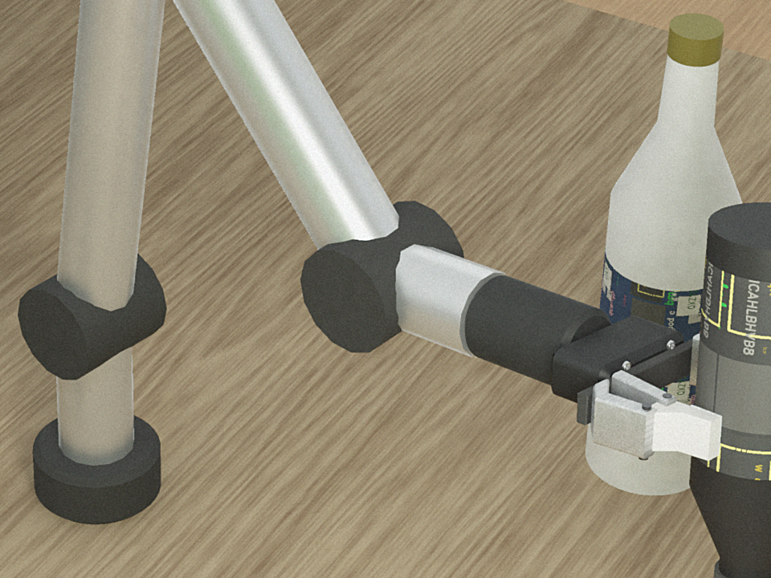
Q1. If I drew a straight line from point (169, 38) to point (519, 111), how long would it be? (Unit: centimeters)
A1. 28 cm

Q2. Estimate the distance that separates point (720, 577) and point (689, 273). (Unit: centimeters)
A2. 32 cm

Q3. How far does the camera sit from point (169, 38)? (Unit: centimeters)
A3. 207 cm

Q4. Which is further off, point (519, 111) or point (689, 273)?
A4. Point (519, 111)

